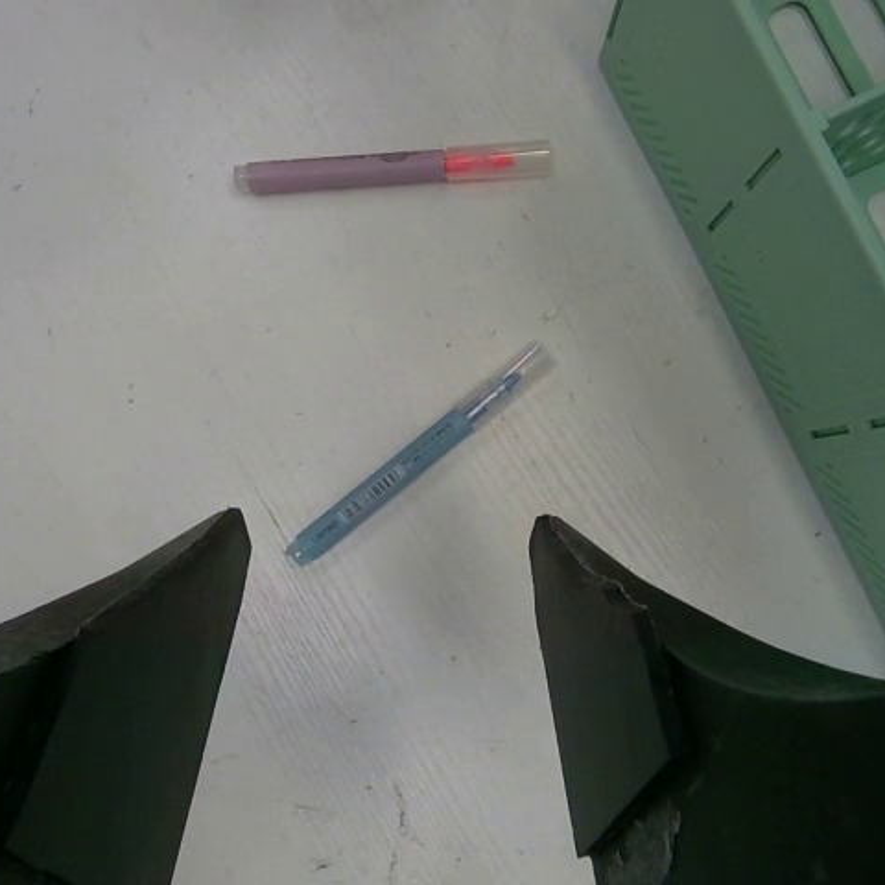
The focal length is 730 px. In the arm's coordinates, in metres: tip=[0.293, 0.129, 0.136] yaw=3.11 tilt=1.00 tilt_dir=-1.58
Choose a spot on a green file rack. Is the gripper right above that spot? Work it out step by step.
Green file rack: at (823, 277)
Where the gripper would land: (415, 533)
Error right in the image ~ 0.117 m
Error up in the image ~ 0.072 m
Image right, in the arm's axes = (cos(yaw), sin(yaw)) = (cos(3.11), sin(3.11)) = (-1.000, 0.032)
Image up, in the arm's axes = (-sin(yaw), cos(yaw)) = (-0.032, -1.000)
Move = error right * image right + error up * image up = 0.117 * (-1.000, 0.032) + 0.072 * (-0.032, -1.000) = (-0.119, -0.068) m
Target = tip + move = (0.293, 0.129) + (-0.119, -0.068) = (0.174, 0.061) m
Length of the move = sqrt((-0.119)**2 + (-0.068)**2) = 0.137 m
Lined up (within 0.02 m)? 0.137 >= 0.02, so no
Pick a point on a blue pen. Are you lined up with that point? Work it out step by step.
Blue pen: at (413, 454)
Where the gripper would land: (415, 533)
Error right in the image ~ -0.001 m
Error up in the image ~ 0.029 m
Image right, in the arm's axes = (cos(yaw), sin(yaw)) = (cos(3.11), sin(3.11)) = (-1.000, 0.032)
Image up, in the arm's axes = (-sin(yaw), cos(yaw)) = (-0.032, -1.000)
Move = error right * image right + error up * image up = -0.001 * (-1.000, 0.032) + 0.029 * (-0.032, -1.000) = (0.000, -0.029) m
Target = tip + move = (0.293, 0.129) + (0.000, -0.029) = (0.293, 0.100) m
Length of the move = sqrt(0.000**2 + (-0.029)**2) = 0.029 m
Lined up (within 0.02 m)? 0.029 >= 0.02, so no
